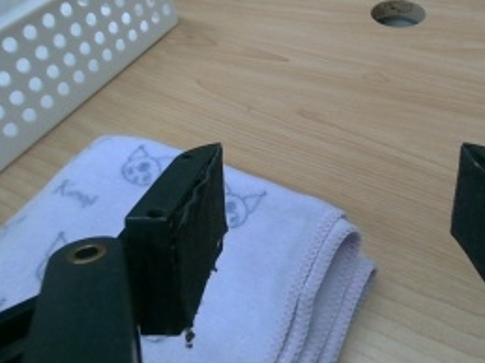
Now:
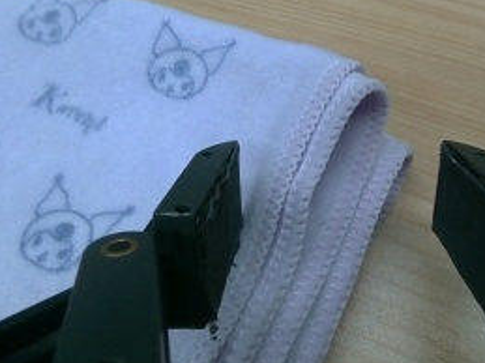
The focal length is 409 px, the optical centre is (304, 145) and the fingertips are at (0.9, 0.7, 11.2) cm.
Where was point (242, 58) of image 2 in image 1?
[270, 204]
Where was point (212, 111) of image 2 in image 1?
[250, 237]
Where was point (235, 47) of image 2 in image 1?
[265, 196]
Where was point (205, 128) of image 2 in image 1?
[246, 249]
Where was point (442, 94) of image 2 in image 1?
[398, 223]
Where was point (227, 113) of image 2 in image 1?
[260, 239]
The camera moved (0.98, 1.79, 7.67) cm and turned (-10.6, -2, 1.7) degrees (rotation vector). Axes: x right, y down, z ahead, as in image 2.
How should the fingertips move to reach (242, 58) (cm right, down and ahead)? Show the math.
In image 1: (270, 204)
Lens distortion: small
Without the rotation = (270, 204) rotated by (10.6, 2, -1.7) degrees = (285, 129)
Shift in y = 129 − 58 = 71 px
Pixels from centre = 129 − 145 = -16 px
Depth = (focal length × move down − pixels from centre × move ahead) / shift = (409 × 1.79 − (-16) × 7.67) / 71 = (732.11 − (-122.72)) / 71 = 854.83 / 71 = 12.0 cm
Right of the camera = (x − centre x) × depth / focal length = (242 − 304) × 12.0 / 409 = -1.8 cm
Down from the camera = (y − centre y) × depth / focal length = (58 − 145) × 12.0 / 409 = -2.6 cm
From the fingertips = (right, down, depth) − fingertips = (-1.8, -2.6, 12.0) − (0.9, 0.7, 11.2) = (-2.7, -3.3, 0.8) cm
Would the fingertips close on that exact spot? no
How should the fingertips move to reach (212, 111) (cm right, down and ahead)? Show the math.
In image 1: (250, 237)
Lens distortion: small
Without the rotation = (250, 237) rotated by (10.6, 2, -1.7) degrees = (267, 161)
Shift in x = 267 − 212 = 55 px
Pixels from centre = 267 − 304 = -37 px
Depth = (focal length × move right − pixels from centre × move ahead) / shift = (409 × 0.98 − (-37) × 7.67) / 55 = (400.82 − (-283.79)) / 55 = 684.61 / 55 = 12.4 cm
Right of the camera = (x − centre x) × depth / focal length = (212 − 304) × 12.4 / 409 = -2.8 cm
Down from the camera = (y − centre y) × depth / focal length = (111 − 145) × 12.4 / 409 = -1.0 cm
From the fingertips = (right, down, depth) − fingertips = (-2.8, -1.0, 12.4) − (0.9, 0.7, 11.2) = (-3.7, -1.7, 1.2) cm
Would the fingertips close on that exact spot? no
